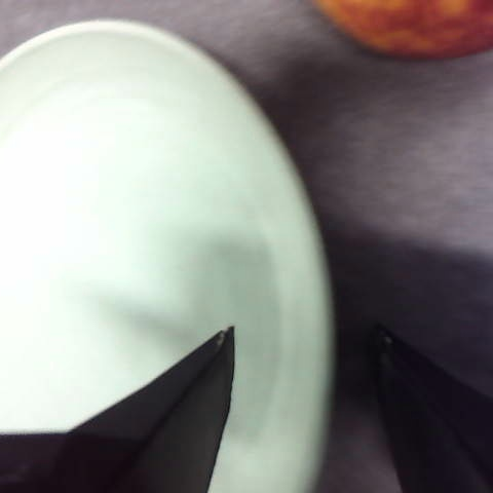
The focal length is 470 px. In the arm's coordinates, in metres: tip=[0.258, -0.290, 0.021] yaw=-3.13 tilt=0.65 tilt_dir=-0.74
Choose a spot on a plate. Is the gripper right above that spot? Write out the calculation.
Plate: at (142, 223)
Spot straight below the gripper: (303, 341)
Gap right in the image: about -0.066 m
Gap up in the image: about 0.038 m
Image right, in the arm's axes = (cos(yaw), sin(yaw)) = (cos(-3.13), sin(-3.13)) = (-1.000, -0.012)
Image up, in the arm's axes = (-sin(yaw), cos(yaw)) = (0.012, -1.000)
Move = gap right * image right + gap up * image up = -0.066 * (-1.000, -0.012) + 0.038 * (0.012, -1.000) = (0.066, -0.037) m
Target = tip + move = (0.258, -0.290) + (0.066, -0.037) = (0.324, -0.327) m
Length of the move = sqrt(0.066^2 + (-0.037)^2) = 0.076 m
Lined up (within 0.02 m)? 0.076 >= 0.02, so no
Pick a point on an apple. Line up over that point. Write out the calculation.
Apple: at (406, 28)
Spot straight below the gripper: (303, 341)
Gap right in the image: about 0.040 m
Gap up in the image: about 0.067 m
Image right, in the arm's axes = (cos(yaw), sin(yaw)) = (cos(-3.13), sin(-3.13)) = (-1.000, -0.012)
Image up, in the arm's axes = (-sin(yaw), cos(yaw)) = (0.012, -1.000)
Move = gap right * image right + gap up * image up = 0.040 * (-1.000, -0.012) + 0.067 * (0.012, -1.000) = (-0.039, -0.067) m
Target = tip + move = (0.258, -0.290) + (-0.039, -0.067) = (0.219, -0.357) m
Length of the move = sqrt((-0.039)^2 + (-0.067)^2) = 0.078 m
Already lined up (within 0.02 m)? 0.078 >= 0.02, so no
